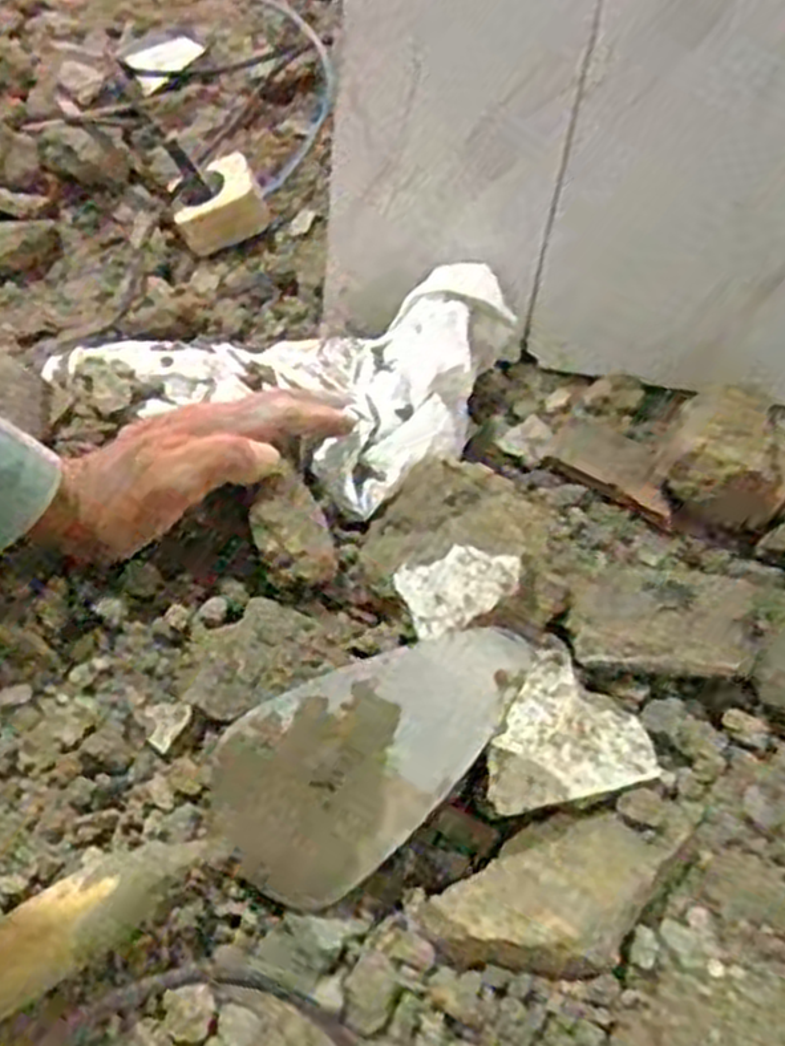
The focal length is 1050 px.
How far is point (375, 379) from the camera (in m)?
0.610
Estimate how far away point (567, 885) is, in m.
0.453
